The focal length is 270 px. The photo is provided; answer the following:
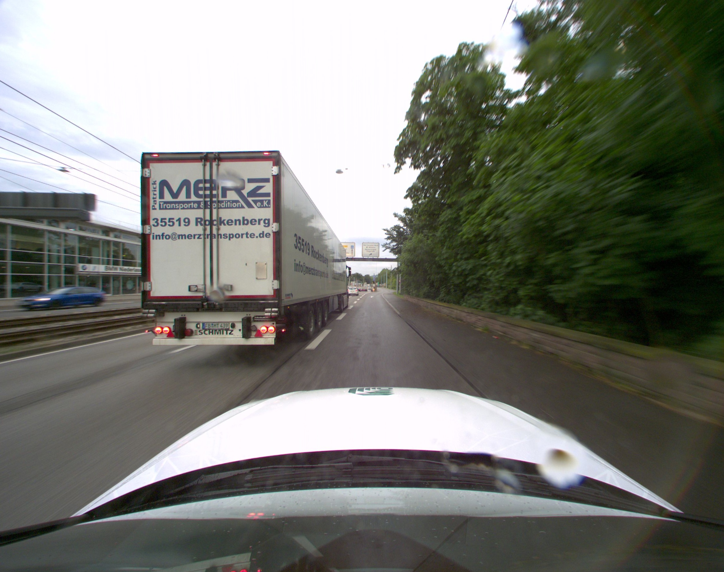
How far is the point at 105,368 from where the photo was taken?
17.0ft

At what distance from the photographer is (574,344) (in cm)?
476

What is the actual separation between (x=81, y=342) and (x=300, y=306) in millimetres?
6281

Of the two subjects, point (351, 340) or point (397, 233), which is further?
point (397, 233)

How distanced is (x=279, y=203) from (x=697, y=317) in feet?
24.6

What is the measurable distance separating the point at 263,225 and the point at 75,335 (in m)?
8.59

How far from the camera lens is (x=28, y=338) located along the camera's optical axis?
721 cm

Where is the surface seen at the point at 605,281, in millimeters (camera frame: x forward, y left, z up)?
(4511, -3973, 46)

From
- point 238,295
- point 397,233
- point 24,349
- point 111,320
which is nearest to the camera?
point 238,295

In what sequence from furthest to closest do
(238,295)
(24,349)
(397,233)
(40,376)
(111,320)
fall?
1. (397,233)
2. (111,320)
3. (24,349)
4. (40,376)
5. (238,295)

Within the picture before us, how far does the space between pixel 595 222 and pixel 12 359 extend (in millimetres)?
11902

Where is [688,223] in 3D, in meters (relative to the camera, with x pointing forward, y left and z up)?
(3.72, -4.40, 0.83)

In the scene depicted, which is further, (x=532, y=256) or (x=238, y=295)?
(x=532, y=256)

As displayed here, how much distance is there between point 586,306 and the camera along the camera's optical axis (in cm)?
612

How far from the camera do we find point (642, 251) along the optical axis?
4334mm

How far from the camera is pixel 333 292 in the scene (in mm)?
12092

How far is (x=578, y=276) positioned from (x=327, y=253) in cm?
783

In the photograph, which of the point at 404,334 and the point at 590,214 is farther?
the point at 404,334

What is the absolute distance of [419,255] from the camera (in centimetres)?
1788

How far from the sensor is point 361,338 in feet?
26.2

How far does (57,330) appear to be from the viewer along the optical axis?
8.84 metres

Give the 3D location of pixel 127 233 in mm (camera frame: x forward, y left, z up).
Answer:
(33800, 29922, 6264)

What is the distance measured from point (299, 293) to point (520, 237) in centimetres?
539
